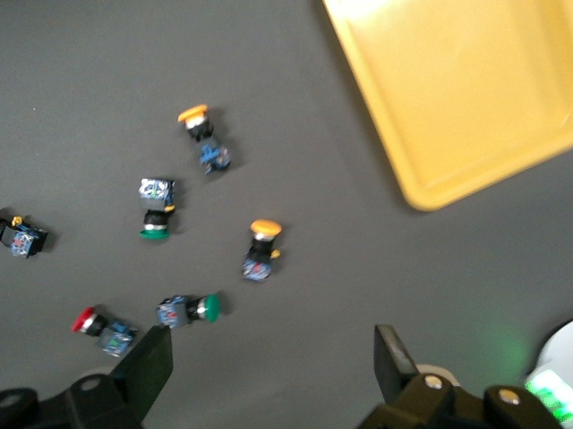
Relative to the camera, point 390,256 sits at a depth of 0.489m.
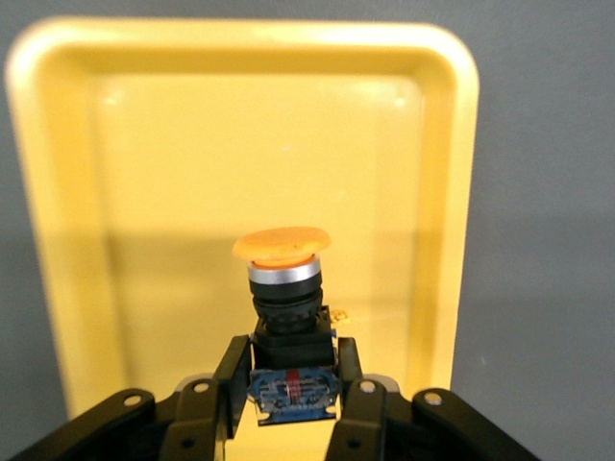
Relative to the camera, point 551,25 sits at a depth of 0.239m.
